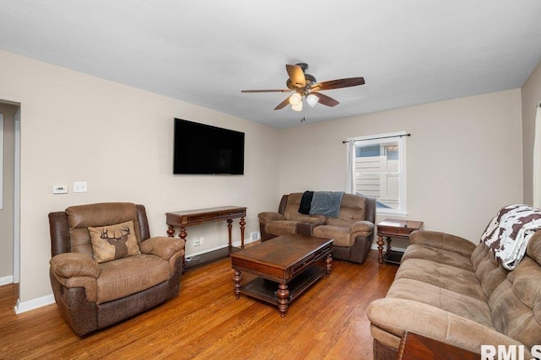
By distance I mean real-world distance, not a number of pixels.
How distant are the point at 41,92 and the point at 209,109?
208 cm

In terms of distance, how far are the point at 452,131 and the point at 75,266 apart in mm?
4709

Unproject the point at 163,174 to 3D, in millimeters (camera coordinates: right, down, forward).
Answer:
(-1527, -77, 3448)

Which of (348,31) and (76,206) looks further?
(76,206)

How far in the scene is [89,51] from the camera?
2209 millimetres

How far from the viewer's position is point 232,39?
6.59ft

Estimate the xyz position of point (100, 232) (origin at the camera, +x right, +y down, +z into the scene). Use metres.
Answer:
(-1.71, 0.53, 2.44)

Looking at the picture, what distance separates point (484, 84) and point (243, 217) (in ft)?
12.4

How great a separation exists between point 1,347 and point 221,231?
2.71 meters

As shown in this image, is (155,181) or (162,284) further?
(155,181)

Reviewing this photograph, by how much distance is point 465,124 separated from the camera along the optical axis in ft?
11.2

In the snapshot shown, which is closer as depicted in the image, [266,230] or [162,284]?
[162,284]

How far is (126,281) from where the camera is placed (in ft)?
6.81

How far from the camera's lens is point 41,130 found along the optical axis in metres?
2.40

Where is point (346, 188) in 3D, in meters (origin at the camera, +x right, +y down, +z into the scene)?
(1.43, 0.16, 4.52)

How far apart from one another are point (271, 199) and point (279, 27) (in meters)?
3.83

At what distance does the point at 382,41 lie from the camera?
2.03m

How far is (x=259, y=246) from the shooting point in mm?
2820

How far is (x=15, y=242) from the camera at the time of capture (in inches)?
112

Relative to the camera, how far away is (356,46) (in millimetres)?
2094

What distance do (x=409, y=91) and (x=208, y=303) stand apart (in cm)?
356

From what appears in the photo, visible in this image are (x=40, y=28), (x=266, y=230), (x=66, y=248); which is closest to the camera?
(x=40, y=28)

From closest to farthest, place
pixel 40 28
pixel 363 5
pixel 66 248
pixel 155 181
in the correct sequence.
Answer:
pixel 363 5 → pixel 40 28 → pixel 66 248 → pixel 155 181
